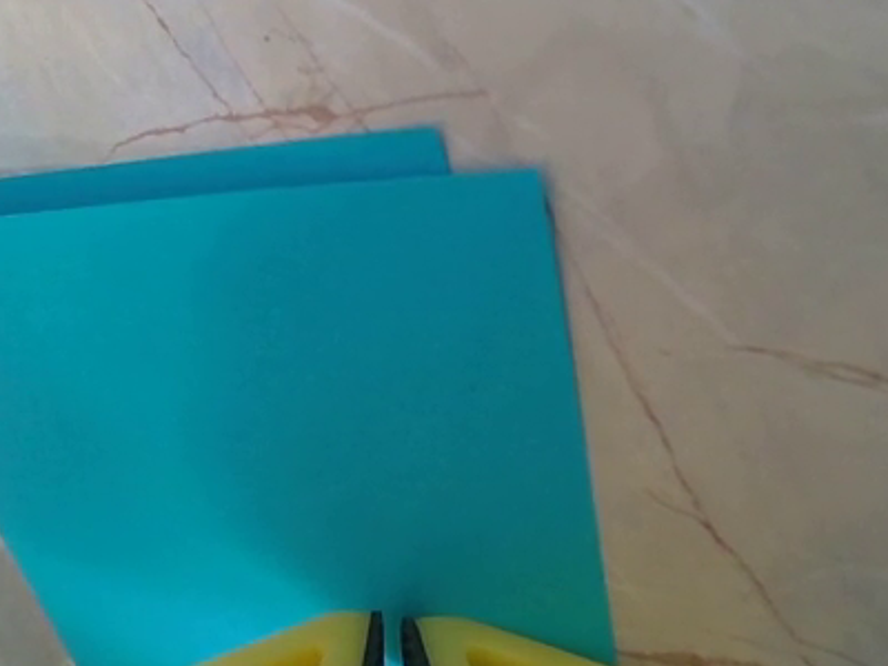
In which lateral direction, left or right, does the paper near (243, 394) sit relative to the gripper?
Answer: Should be left.
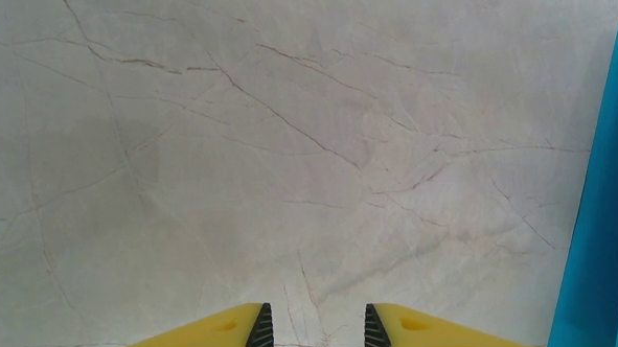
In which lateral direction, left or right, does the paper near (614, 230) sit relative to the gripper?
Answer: Should be right.
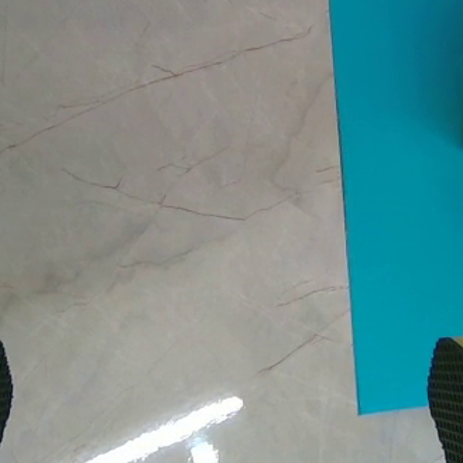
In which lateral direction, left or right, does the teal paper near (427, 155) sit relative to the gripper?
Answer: Should be right.
